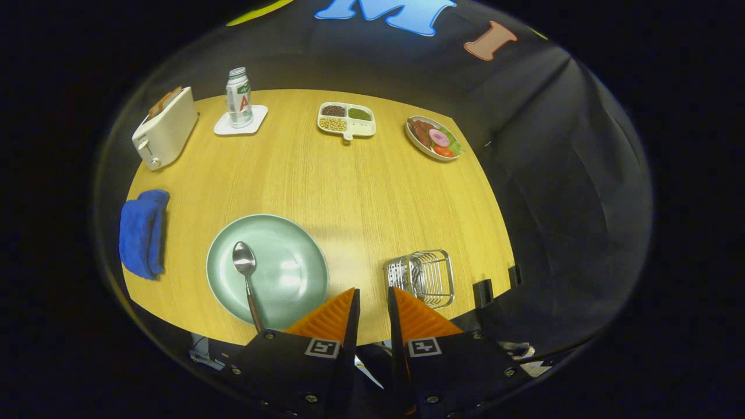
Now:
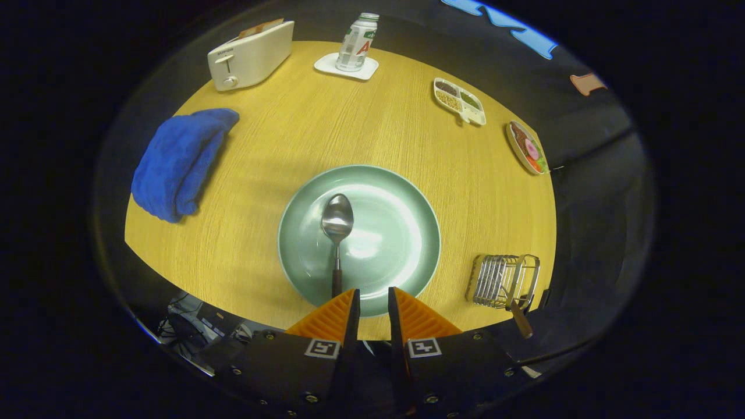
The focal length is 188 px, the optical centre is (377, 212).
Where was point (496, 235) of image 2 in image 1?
[407, 238]
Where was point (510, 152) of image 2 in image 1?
[413, 149]
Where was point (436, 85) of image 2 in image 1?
[322, 112]
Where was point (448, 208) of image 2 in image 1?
[338, 227]
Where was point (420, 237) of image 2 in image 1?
[308, 260]
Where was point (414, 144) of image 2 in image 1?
[296, 180]
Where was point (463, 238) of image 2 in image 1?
[363, 251]
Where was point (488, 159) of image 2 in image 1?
[382, 166]
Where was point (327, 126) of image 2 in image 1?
[227, 187]
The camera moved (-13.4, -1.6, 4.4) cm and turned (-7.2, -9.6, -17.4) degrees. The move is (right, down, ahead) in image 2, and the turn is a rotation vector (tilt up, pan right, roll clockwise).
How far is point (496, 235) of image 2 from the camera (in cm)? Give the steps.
Same point in image 1: (407, 238)
Lens distortion: too large to triangulate
Depth by eye ~ 32.5 cm
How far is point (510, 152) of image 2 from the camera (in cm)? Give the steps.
Same point in image 1: (413, 149)
Lens distortion: too large to triangulate
Depth by eye ~ 41.5 cm
